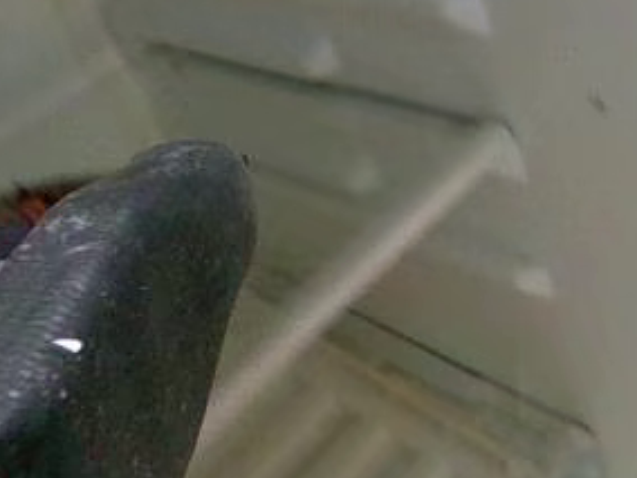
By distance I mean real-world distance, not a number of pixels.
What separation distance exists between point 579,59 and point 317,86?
137 mm

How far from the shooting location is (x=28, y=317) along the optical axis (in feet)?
0.223

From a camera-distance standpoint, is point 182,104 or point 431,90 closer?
point 431,90

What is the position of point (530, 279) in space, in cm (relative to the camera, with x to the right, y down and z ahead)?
(8.6, 1.7, 36.9)

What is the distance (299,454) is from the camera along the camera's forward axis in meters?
0.458

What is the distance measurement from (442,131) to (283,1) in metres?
0.082

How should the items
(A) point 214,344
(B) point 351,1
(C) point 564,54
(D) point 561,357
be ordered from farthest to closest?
1. (D) point 561,357
2. (B) point 351,1
3. (C) point 564,54
4. (A) point 214,344

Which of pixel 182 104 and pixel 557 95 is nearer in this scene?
pixel 557 95

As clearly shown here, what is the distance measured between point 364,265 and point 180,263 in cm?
23.1

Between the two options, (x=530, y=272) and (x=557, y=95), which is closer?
(x=557, y=95)

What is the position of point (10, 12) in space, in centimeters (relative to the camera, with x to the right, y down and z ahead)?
(-14.8, -11.1, 46.5)

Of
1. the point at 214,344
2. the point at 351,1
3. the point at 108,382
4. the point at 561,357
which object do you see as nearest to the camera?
the point at 108,382

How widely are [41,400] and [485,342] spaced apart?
0.379 metres

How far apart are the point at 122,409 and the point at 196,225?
0.020 meters

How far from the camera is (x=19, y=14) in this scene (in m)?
0.467

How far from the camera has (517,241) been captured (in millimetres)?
358

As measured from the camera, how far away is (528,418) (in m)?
0.439

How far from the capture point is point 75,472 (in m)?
0.068

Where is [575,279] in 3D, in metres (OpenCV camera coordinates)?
(0.099, 0.016, 0.349)

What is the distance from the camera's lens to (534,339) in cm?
39.8

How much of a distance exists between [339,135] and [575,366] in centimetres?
14.3

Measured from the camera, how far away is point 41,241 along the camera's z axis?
0.076m

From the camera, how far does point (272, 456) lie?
1.516 feet
